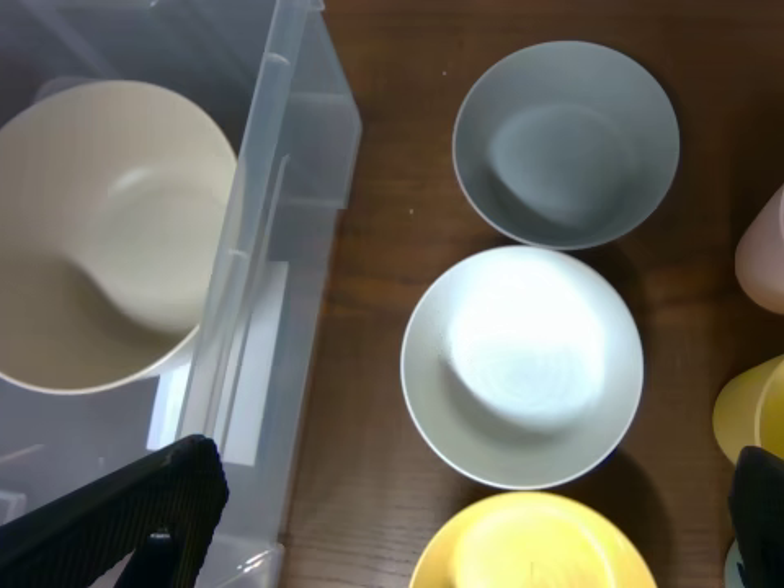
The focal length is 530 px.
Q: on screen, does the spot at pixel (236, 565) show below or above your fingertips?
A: In the photo, the spot at pixel (236, 565) is below the fingertips.
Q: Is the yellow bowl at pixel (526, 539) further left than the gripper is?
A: no
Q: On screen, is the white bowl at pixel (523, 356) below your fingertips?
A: No.
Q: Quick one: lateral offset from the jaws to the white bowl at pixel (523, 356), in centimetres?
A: Close to 3.0 cm to the right.
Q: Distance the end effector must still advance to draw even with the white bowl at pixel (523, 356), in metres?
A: 0.190 m in the pointing direction.
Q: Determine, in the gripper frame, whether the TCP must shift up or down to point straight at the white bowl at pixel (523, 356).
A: Go down.
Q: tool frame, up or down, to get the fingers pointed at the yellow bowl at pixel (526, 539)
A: It's down.
